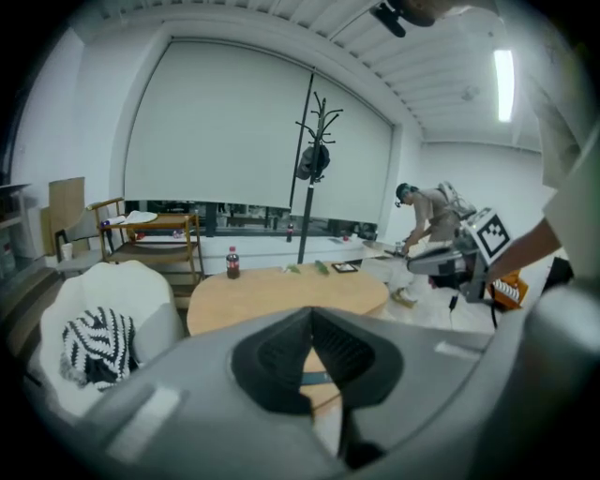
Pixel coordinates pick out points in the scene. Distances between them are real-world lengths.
> How far is the spot at <283, 191> from the spot at <292, 245>? Tell me briefly.
The distance is about 0.56 m.
> The spot at <429, 181> and the spot at <206, 177>: distance? Tell me briefly.
The distance is about 3.52 m.
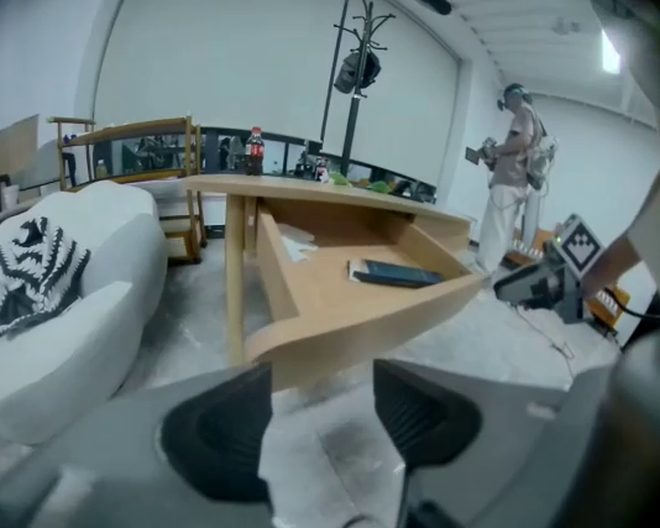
> How far is the spot at <181, 226> from the spot at <234, 309>? Tell me briefly.
The distance is about 0.83 m.
> The spot at <362, 103> and the spot at <401, 215>: distance? Tell me briefly.
The distance is about 1.45 m.
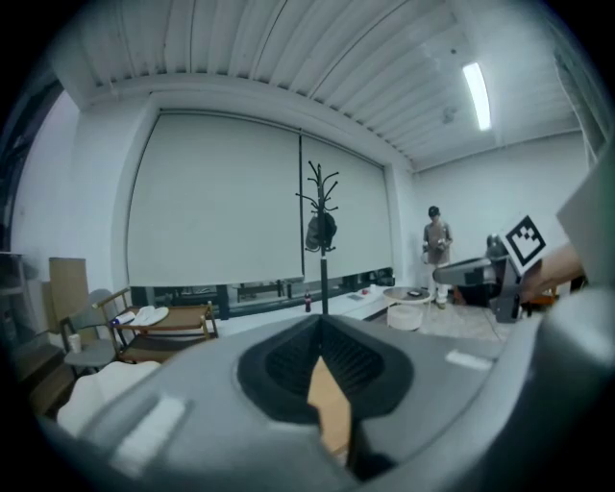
> How far is the spot at <371, 254> from the spot at <196, 297>? Tell me briefly.
The distance is about 2.17 m.
> The spot at <419, 211> and the spot at <275, 316>: distance? Tell me briefly.
The distance is about 3.14 m.
